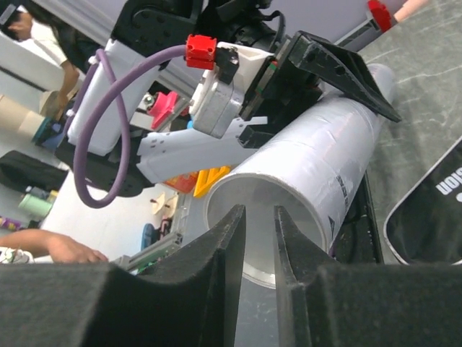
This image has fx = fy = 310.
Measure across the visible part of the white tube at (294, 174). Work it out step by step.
Actual size: about 6.2 cm
Opposite edges: (268, 142), (338, 229)
Size in the image = sqrt((338 - 268)^2 + (229 - 142)^2) = 112 px
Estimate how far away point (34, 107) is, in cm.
266.8
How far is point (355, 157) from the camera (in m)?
0.199
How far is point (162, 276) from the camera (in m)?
0.039
